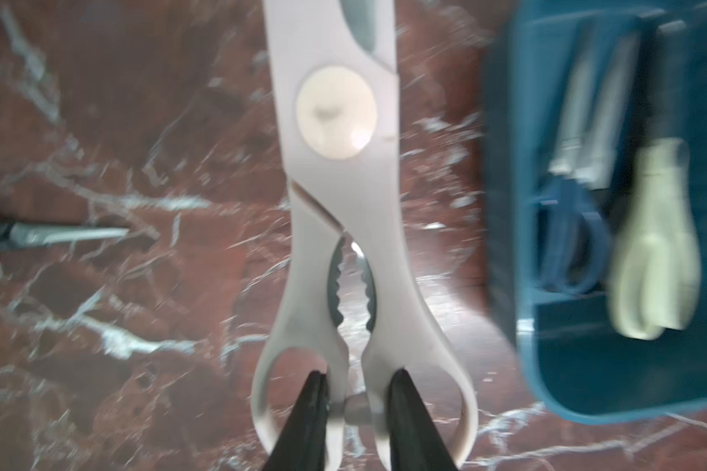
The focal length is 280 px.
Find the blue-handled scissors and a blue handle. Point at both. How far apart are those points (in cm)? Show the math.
Blue-handled scissors: pixel (581, 166), depth: about 18.4 cm
Blue handle: pixel (570, 206), depth: about 18.2 cm
Difference in the image plane: about 2.6 cm
Depth difference = 18.4 - 18.2 = 0.2 cm
Straight-line distance = sqrt(difference in the image plane^2 + depth difference^2) = sqrt(2.6^2 + 0.2^2) = 2.6 cm
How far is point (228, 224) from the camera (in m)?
0.203
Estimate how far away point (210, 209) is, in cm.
20.0
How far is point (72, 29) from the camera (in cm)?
17.9
